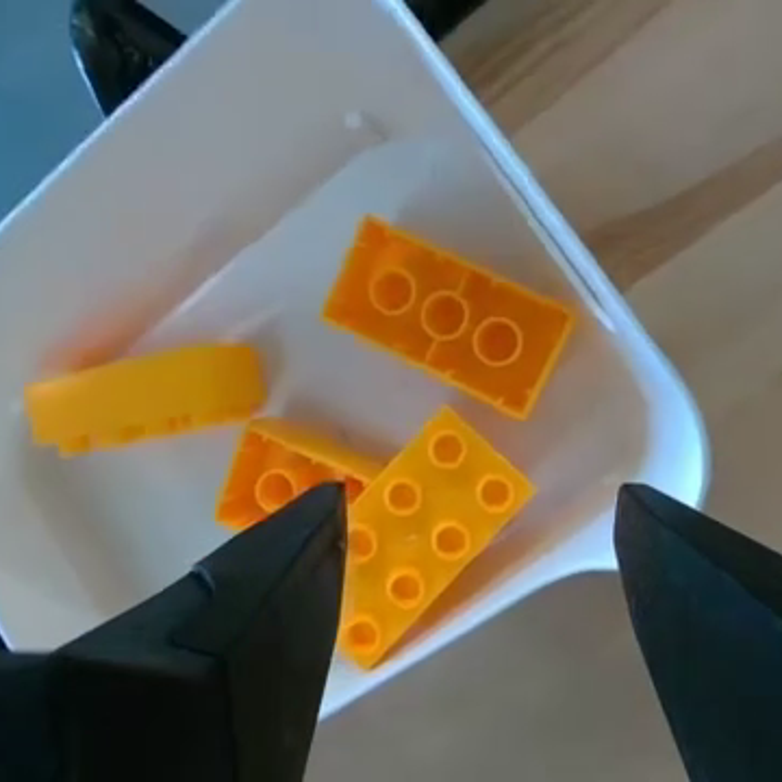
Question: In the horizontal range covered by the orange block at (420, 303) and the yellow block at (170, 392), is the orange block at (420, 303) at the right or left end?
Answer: right

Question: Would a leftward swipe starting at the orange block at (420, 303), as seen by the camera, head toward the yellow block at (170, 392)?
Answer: yes

